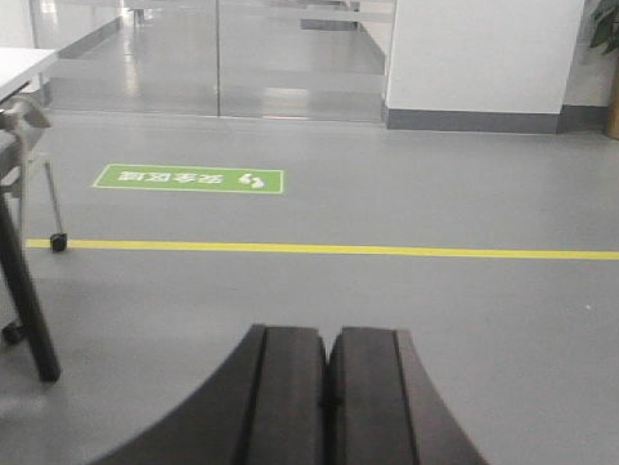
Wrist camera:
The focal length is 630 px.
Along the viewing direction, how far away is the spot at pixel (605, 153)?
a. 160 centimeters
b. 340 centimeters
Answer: b
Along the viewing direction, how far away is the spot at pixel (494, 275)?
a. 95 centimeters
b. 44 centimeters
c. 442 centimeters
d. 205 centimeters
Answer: d
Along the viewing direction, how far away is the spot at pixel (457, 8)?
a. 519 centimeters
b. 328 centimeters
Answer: b
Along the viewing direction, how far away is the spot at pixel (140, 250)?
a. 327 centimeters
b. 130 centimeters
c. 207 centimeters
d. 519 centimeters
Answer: c
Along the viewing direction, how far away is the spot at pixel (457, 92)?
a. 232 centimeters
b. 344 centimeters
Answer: b
